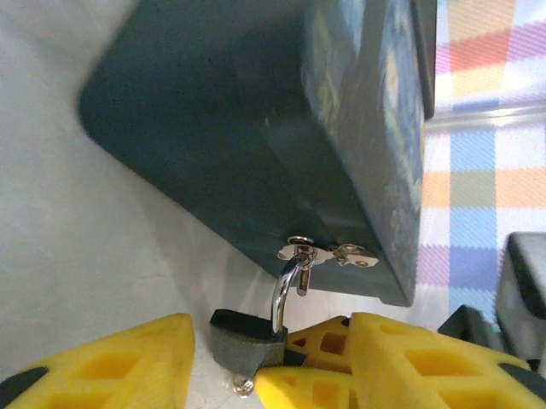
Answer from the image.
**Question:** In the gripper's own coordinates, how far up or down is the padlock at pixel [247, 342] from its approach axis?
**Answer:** Move the gripper 0.034 m down.

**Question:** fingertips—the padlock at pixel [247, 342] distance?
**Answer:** 0.044 m, roughly.

